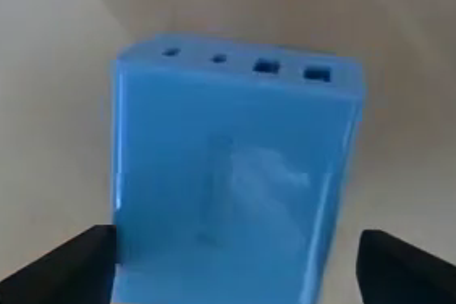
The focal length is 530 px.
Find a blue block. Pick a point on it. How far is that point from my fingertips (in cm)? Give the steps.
Where the fingertips would meet: at (234, 250), depth: about 11.0 cm
Blue block: at (233, 186), depth: about 9.7 cm
Forward = object depth - fingertip depth = 9.7 - 11.0 = -1.3 cm
Right of the fingertips: about -0.1 cm
Down from the fingertips: about -1.4 cm
Distance = sqrt(forward^2 + right^2 + down^2) = sqrt((-1.3)^2 + (-0.1)^2 + (-1.4)^2) = 1.9 cm
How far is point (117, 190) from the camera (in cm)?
10.4
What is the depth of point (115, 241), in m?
0.107
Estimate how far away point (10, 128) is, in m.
0.134
